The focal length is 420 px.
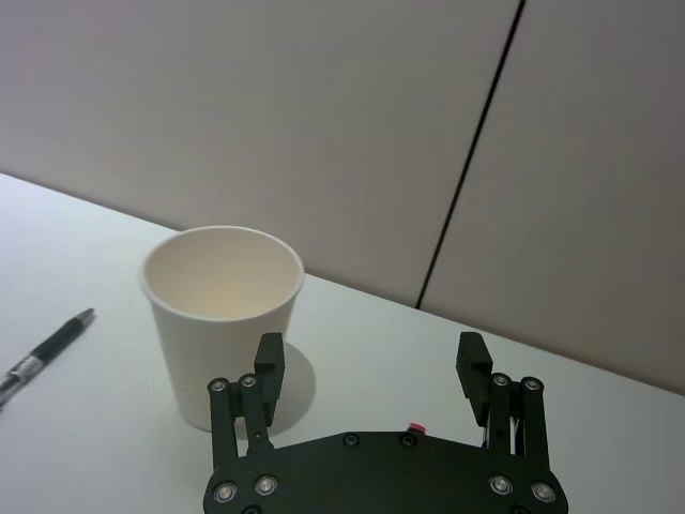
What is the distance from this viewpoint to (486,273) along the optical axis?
373mm

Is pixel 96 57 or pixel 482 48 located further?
pixel 96 57

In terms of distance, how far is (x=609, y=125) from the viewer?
28.6 centimetres

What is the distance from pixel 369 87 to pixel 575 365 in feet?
1.005

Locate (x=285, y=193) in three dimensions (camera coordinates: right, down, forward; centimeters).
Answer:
(-5.5, -5.9, 39.2)

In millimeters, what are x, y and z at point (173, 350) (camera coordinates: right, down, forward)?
(-89, 49, 218)

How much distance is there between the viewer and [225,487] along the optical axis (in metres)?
0.107

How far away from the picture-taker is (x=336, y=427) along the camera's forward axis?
289 millimetres

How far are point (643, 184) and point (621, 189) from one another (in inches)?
0.55

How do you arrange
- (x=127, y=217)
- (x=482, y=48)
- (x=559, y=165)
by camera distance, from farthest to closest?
1. (x=127, y=217)
2. (x=559, y=165)
3. (x=482, y=48)

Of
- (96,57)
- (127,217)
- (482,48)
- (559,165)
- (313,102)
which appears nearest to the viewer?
(482,48)

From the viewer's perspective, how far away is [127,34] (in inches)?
14.05

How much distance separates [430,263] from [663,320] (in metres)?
0.195

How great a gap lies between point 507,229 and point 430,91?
0.419 ft

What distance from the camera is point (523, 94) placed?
292mm

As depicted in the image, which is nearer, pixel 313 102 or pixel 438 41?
pixel 438 41

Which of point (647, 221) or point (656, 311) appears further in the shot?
point (656, 311)

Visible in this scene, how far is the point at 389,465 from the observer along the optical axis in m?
0.108

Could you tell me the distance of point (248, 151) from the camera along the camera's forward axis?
38.1 cm

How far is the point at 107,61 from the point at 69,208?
169 millimetres

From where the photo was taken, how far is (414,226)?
0.370 meters

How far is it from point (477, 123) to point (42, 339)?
1.180 ft

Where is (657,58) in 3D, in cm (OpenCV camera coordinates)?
(19.5, -12.4, 26.0)
